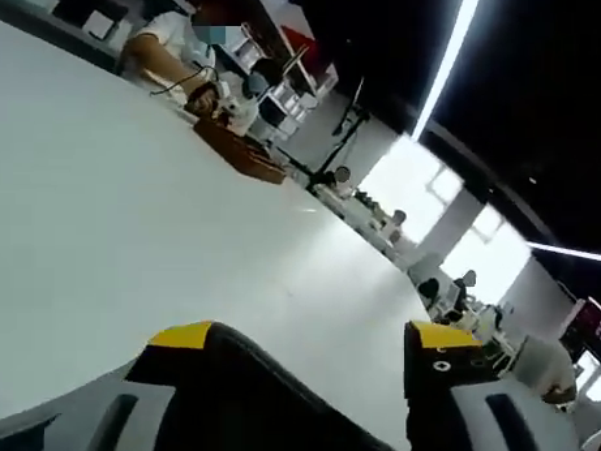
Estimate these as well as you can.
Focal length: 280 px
For this image, determine the depth of pixel (300, 356). Answer in meters.
around 0.24 m
Do you think the bare table seen at (84, 231) or the brown tray seen at (241, 149) is closer to the camera?
the bare table
How far does the camera sit from pixel (124, 250)? Answer in meters.
around 0.19 m
So which is further, pixel (485, 233) or pixel (284, 14)?
pixel (485, 233)
Pixel (485, 233) and the bare table seen at (84, 231): distance? Answer in meters.
around 6.36 m
